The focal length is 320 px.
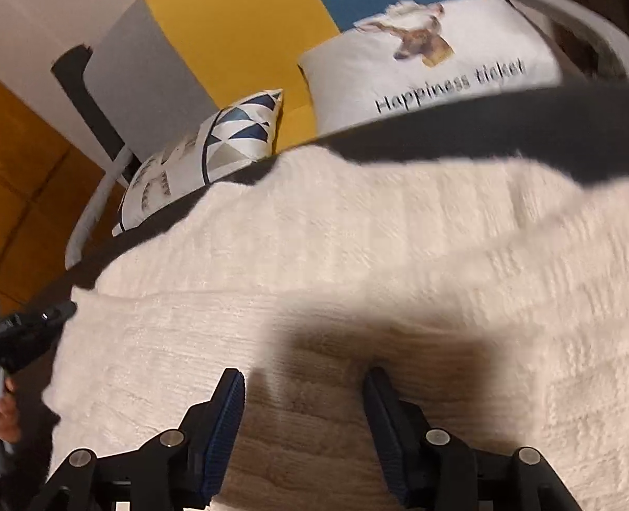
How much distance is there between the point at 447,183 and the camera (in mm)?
165

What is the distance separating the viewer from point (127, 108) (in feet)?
2.631

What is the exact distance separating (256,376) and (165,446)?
0.261 ft

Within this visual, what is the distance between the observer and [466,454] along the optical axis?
6.3cm

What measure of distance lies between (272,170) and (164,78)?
29.69 inches

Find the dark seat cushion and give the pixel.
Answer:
[620, 123]

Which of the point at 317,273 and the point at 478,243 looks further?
the point at 317,273

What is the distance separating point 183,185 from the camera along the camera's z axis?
0.633 m

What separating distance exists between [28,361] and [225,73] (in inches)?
29.90

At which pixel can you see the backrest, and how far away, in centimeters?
(232, 24), 61.5 centimeters

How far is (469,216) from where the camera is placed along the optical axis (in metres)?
0.145

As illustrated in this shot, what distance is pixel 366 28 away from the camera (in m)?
0.520

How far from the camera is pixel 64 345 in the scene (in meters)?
0.266

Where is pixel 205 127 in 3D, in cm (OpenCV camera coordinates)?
(-25.7, -31.6, 69.8)

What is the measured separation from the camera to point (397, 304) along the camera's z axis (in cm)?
13.2

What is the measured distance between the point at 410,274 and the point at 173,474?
12.1cm

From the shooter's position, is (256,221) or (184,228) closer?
(256,221)

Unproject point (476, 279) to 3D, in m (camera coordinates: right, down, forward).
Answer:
(0.067, 0.008, 0.120)

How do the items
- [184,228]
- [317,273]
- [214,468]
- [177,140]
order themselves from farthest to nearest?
[177,140]
[184,228]
[317,273]
[214,468]
